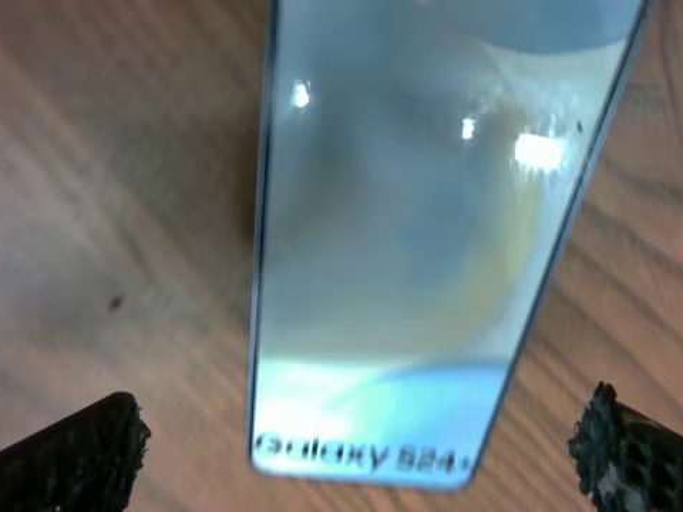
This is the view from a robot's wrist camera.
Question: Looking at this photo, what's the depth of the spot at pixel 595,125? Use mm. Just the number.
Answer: 100

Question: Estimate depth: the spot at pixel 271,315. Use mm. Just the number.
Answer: 125

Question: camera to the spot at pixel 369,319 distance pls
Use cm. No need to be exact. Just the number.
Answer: 12

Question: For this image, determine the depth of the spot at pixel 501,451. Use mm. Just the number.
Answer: 158

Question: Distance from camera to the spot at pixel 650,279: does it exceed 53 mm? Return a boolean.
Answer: True

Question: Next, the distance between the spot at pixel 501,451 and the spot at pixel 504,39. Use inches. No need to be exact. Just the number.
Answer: 5

